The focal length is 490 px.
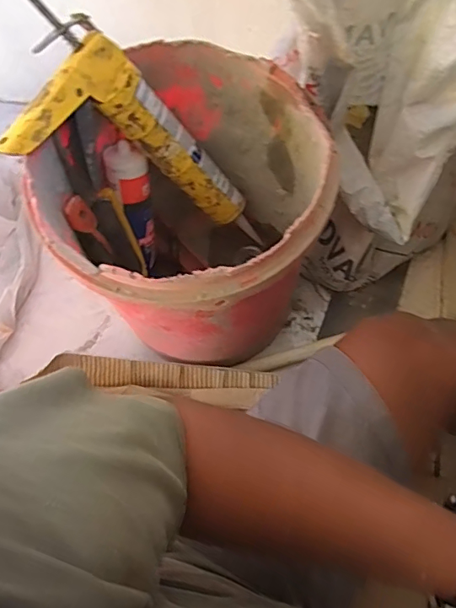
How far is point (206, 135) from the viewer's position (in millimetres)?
626

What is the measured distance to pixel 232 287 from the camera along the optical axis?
41.6 cm

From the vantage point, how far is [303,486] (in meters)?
0.276

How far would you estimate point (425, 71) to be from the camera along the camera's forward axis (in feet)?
1.696

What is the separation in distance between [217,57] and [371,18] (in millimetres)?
192

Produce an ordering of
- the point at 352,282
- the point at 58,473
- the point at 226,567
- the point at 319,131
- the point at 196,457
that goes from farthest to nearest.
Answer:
the point at 352,282 → the point at 319,131 → the point at 226,567 → the point at 196,457 → the point at 58,473

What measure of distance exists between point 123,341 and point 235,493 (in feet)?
1.551

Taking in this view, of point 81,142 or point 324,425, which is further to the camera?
point 81,142

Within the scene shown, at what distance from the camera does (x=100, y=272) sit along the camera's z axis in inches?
16.43

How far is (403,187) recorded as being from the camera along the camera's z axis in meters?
0.575

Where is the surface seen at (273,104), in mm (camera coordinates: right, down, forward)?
(49, -210, 533)

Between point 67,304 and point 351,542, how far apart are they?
0.614m

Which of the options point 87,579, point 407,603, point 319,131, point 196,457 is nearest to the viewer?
point 87,579

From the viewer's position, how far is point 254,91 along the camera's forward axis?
53.8 centimetres

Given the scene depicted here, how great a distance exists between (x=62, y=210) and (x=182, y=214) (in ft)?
0.855

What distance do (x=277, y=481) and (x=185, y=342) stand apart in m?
0.309

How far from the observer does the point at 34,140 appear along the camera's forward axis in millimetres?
456

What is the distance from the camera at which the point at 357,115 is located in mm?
720

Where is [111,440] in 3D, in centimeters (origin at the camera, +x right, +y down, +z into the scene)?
(-5.7, 6.9, 24.0)

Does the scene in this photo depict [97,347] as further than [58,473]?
Yes

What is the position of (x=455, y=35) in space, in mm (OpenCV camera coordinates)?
(220, -256, 483)

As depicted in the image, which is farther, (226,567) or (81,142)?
(81,142)

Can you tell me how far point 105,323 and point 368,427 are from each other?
43.6 centimetres
